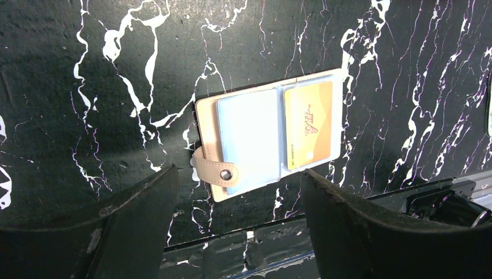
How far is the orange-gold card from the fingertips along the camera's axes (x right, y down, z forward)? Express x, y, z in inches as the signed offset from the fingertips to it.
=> (2.6, -2.3, 3.7)
